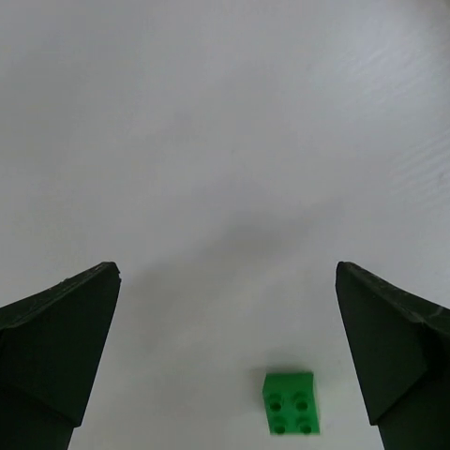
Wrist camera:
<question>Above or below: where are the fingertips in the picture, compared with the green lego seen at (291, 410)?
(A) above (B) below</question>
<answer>A</answer>
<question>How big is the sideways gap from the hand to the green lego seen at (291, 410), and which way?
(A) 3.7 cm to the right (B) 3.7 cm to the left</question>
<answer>A</answer>
